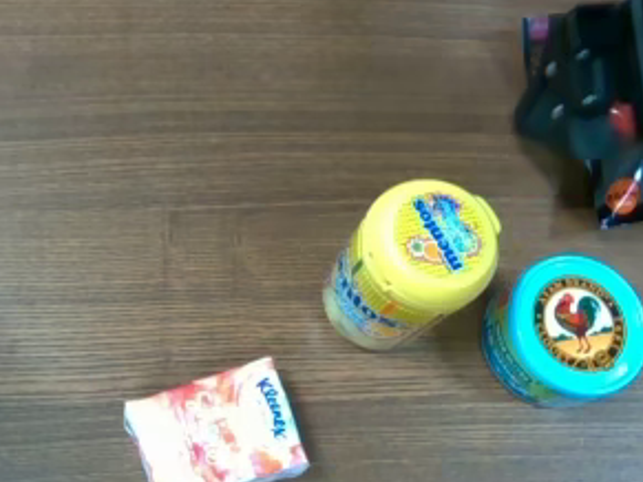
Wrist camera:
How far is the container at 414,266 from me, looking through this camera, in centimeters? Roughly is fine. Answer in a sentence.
The container at 414,266 has a depth from the camera of 28 cm.
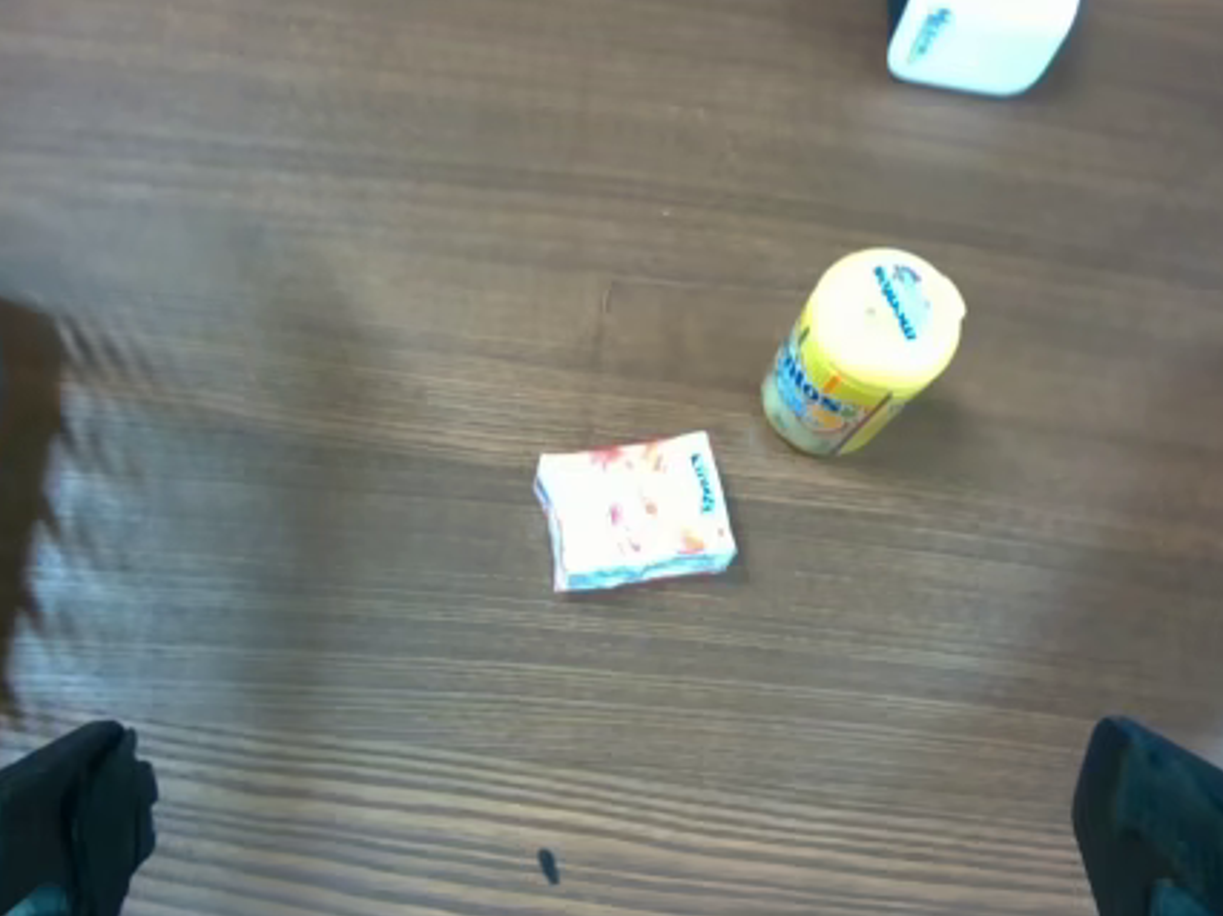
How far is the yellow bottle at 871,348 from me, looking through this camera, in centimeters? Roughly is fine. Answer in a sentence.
The yellow bottle at 871,348 has a depth from the camera of 34 cm.
